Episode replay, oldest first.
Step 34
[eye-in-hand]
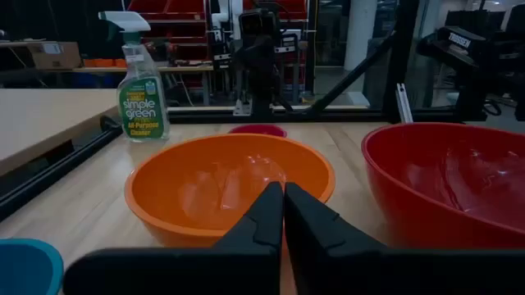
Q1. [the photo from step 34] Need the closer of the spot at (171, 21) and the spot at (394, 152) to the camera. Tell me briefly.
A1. The spot at (394, 152), by the look of it.

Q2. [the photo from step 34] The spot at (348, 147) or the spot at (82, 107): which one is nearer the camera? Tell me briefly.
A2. The spot at (348, 147) is nearer the lens.

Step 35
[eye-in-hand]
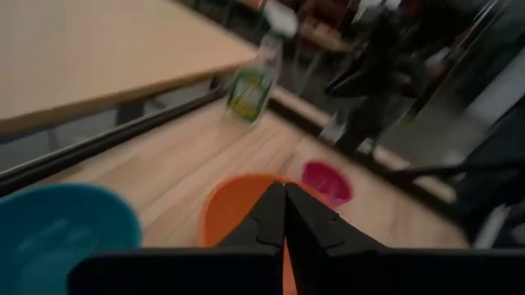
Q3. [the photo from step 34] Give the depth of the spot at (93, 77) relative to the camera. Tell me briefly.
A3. Approximately 295.1 centimetres.

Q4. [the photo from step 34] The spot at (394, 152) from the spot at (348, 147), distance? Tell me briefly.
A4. roughly 20.6 centimetres

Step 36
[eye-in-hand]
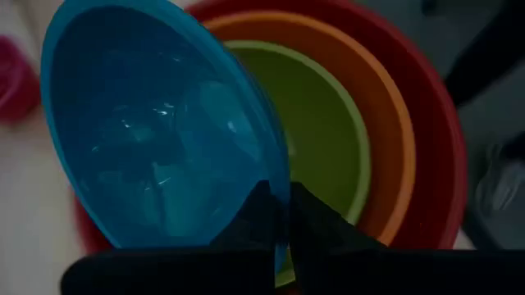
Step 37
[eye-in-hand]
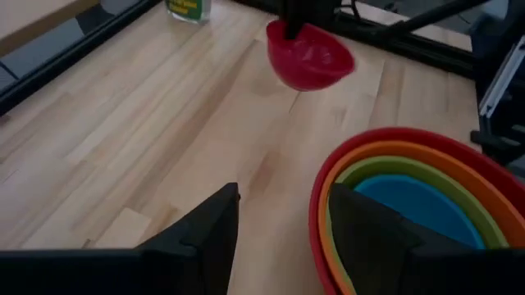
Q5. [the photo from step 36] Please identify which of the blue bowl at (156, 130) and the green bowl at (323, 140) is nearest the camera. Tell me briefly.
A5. The blue bowl is closer to the camera.

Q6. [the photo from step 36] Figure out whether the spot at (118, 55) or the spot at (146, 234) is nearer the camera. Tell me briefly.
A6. Going with the spot at (118, 55).

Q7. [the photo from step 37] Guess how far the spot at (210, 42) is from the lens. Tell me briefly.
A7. It's 55.7 centimetres away.

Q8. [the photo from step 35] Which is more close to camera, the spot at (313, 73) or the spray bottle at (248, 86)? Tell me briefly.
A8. Looks like the spray bottle at (248, 86).

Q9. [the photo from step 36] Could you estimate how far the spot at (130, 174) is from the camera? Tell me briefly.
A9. Maybe 15.8 centimetres.

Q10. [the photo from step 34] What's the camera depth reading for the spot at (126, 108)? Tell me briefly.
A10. About 59.9 centimetres.

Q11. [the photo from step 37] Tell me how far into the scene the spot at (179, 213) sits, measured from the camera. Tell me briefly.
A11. It's roughly 34.9 centimetres from the lens.

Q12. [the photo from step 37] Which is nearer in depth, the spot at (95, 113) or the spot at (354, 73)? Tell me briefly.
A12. It looks like the spot at (95, 113) is nearer.

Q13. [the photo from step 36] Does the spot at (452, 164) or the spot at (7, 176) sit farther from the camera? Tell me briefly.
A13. The spot at (7, 176), it's more distant.

